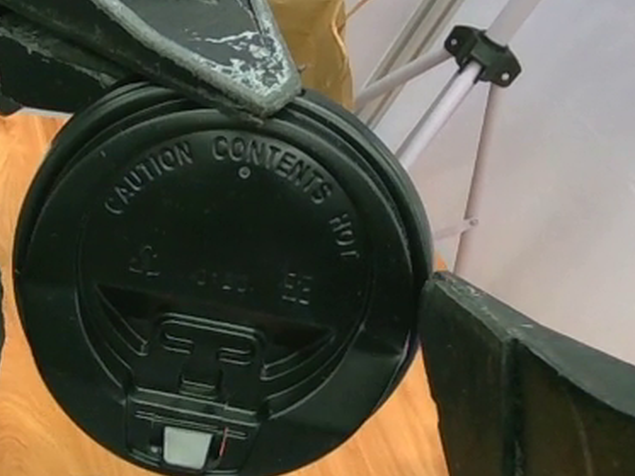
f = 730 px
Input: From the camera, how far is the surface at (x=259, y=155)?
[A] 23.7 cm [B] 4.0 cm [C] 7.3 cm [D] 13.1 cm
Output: D
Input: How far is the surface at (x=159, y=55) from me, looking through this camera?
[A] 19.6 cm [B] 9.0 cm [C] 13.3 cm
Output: C
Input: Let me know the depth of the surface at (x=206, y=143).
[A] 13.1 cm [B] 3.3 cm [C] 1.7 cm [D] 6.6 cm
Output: A
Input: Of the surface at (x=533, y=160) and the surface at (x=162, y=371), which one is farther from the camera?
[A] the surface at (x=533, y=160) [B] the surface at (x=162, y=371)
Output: A
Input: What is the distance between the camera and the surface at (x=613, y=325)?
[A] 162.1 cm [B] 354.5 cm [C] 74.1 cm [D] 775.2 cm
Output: C
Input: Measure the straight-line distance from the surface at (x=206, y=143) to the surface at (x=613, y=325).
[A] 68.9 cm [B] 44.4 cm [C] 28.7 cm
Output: A
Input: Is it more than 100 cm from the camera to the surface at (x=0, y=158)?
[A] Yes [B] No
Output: B
